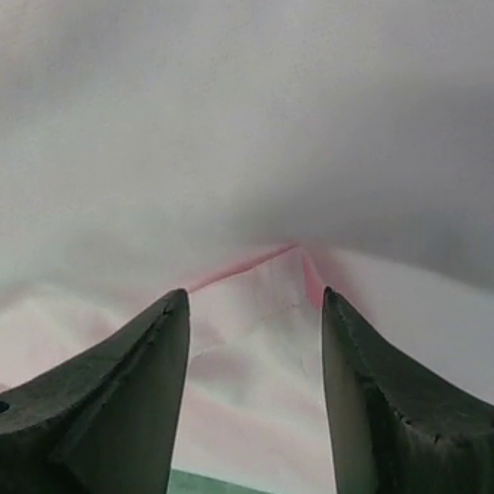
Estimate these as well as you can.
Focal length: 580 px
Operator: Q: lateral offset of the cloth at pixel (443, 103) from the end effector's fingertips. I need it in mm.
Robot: Right: 48 mm
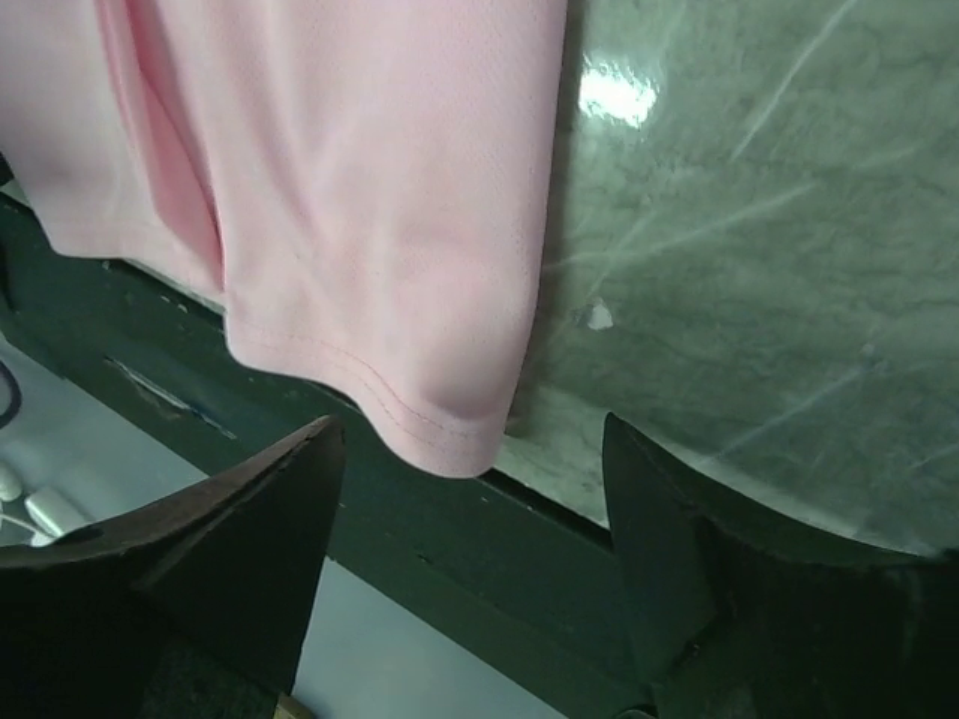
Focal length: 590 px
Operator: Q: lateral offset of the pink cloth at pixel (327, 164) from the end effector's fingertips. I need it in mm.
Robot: Left: 42 mm
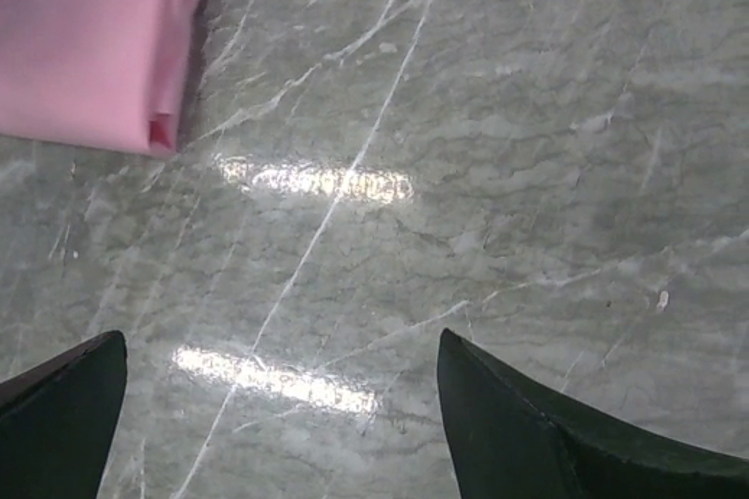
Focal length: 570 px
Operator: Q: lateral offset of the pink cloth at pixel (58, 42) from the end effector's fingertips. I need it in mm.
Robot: Left: 137 mm
